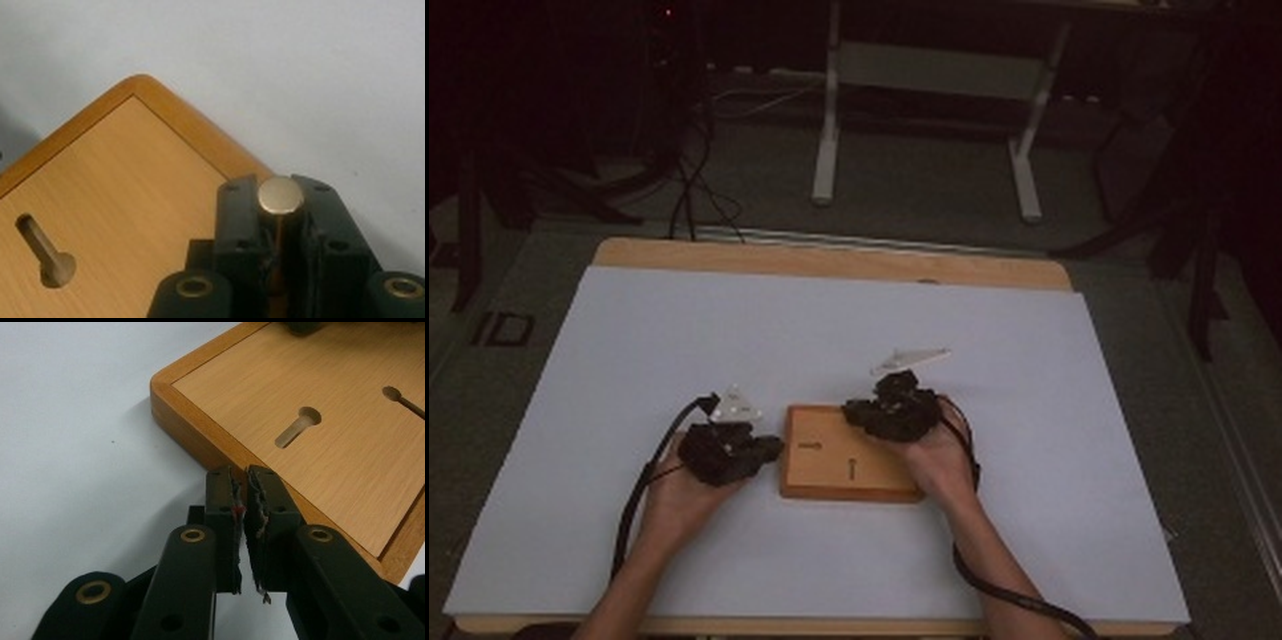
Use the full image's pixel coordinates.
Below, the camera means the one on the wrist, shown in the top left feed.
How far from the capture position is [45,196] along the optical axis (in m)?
0.14

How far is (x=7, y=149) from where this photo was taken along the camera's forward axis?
0.588ft

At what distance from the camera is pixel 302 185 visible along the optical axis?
0.317ft

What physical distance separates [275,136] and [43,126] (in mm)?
90

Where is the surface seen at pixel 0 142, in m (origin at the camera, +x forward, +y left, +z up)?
(0.182, 0.082, 0.006)

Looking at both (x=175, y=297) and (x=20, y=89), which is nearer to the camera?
(x=175, y=297)

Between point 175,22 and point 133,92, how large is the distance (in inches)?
2.29

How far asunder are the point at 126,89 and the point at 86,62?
5.3 cm

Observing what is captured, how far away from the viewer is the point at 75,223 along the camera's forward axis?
0.13 metres

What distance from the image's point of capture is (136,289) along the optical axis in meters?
0.11

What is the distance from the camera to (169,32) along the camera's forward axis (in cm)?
19.3

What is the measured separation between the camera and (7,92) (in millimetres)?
197

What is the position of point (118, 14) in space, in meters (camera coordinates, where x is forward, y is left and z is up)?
(0.208, 0.041, 0.063)

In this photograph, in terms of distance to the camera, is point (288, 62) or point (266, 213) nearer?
point (266, 213)

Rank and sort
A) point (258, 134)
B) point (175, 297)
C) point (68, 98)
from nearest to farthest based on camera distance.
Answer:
point (175, 297) < point (258, 134) < point (68, 98)

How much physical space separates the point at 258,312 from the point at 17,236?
84 millimetres

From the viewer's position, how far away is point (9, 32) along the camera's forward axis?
0.716ft
